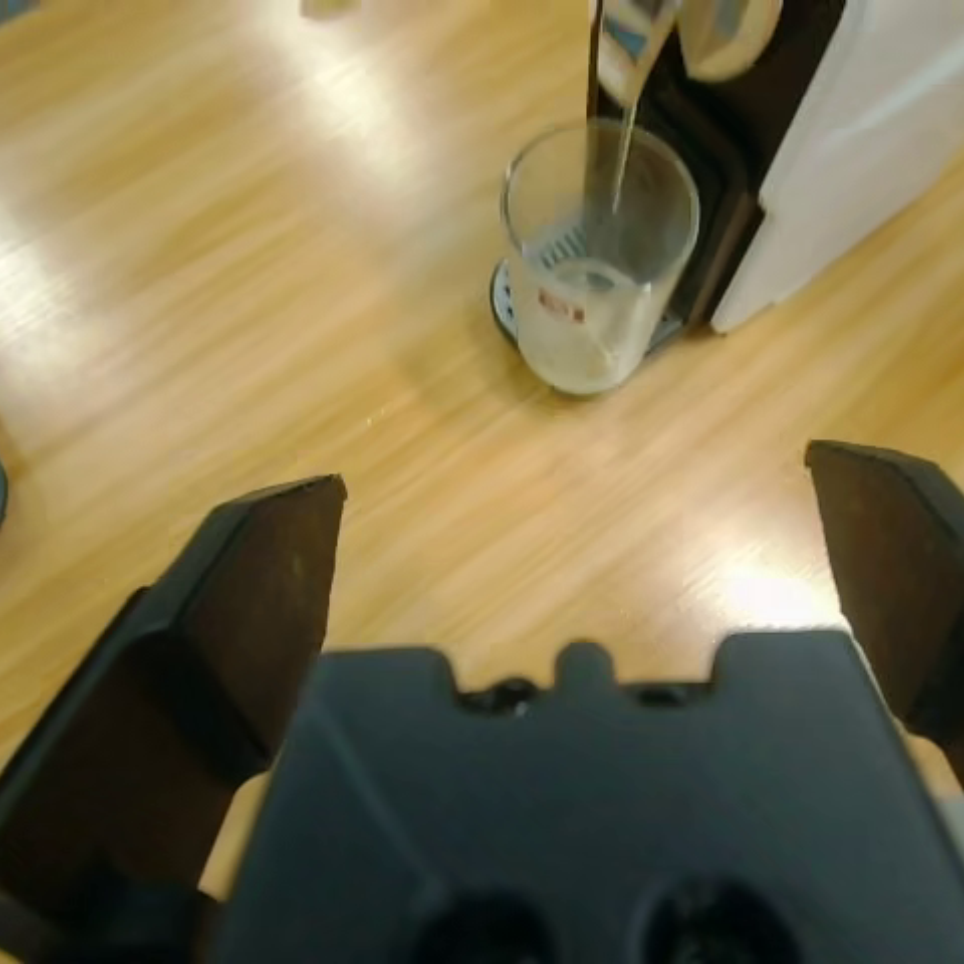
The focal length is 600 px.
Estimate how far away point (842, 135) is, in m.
0.20
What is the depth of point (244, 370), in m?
0.30
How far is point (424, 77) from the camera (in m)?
0.35
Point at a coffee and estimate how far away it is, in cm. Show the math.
Pixel: (583, 346)
Edges: (522, 334), (656, 315)
Size in the image = √((656 - 522)² + (334 - 315)²) = 135 px
Physical size ≈ 5.7 cm
Depth = focal length × physical size / size in the image = 600 × 5.7 / 135 = 25.3 cm
